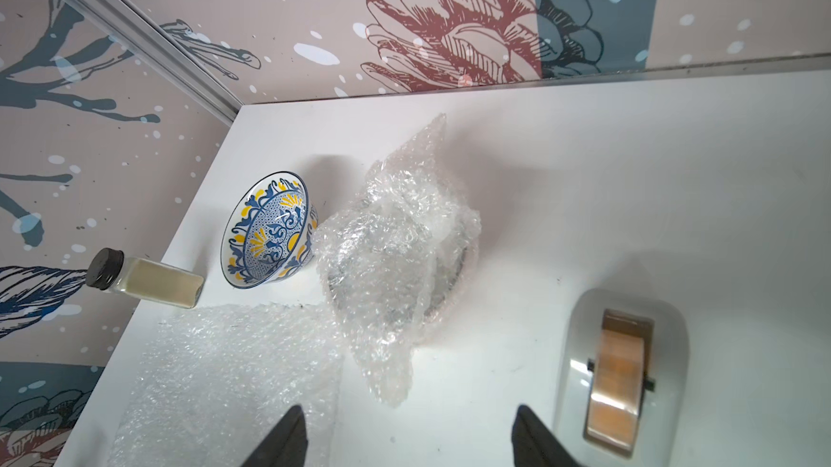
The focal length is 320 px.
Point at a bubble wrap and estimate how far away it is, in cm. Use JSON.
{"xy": [397, 249], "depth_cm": 22.9}
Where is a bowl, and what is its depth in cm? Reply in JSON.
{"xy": [266, 245], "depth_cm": 37.4}
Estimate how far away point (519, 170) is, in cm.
28.2
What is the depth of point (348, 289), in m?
0.23
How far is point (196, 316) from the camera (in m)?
0.41
